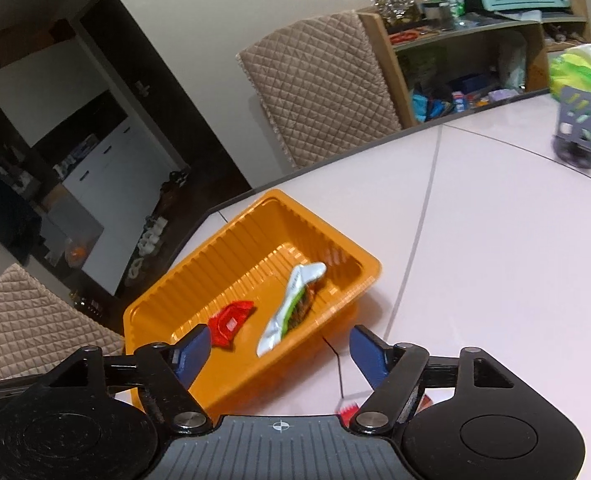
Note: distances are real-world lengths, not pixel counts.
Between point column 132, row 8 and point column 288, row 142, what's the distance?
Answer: Looks like 90.7 cm.
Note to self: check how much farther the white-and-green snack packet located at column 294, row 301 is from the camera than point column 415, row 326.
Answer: The white-and-green snack packet located at column 294, row 301 sits 4.7 cm further back.
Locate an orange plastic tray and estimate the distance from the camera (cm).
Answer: column 348, row 243, 28.4 cm
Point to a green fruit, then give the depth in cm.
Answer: I can't tell, because I don't see any green fruit.
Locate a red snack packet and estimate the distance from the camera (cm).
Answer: column 231, row 322, 34.7 cm
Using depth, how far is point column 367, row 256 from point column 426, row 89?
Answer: Roughly 108.5 cm in a straight line.
